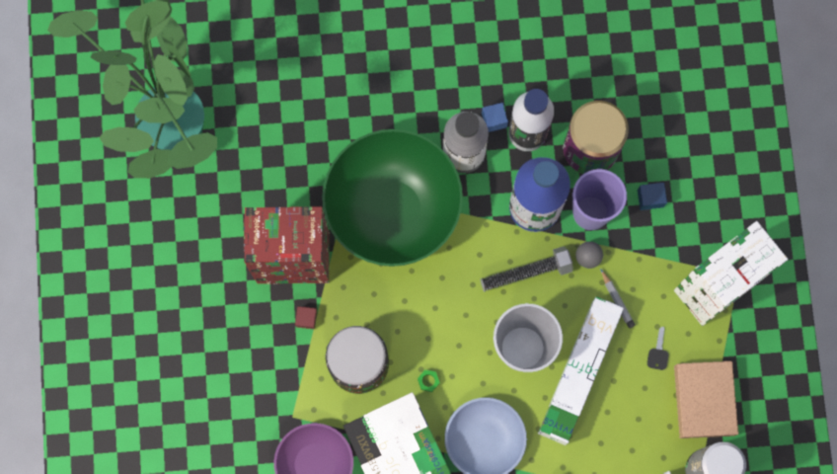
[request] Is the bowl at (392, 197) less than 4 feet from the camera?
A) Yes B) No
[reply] B
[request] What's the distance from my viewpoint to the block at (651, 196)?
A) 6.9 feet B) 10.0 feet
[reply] A
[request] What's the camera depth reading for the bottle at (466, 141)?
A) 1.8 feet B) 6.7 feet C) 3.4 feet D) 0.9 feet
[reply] B
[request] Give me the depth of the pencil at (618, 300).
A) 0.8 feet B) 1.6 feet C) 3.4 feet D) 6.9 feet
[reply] D
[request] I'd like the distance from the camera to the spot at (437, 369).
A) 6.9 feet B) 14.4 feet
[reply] A
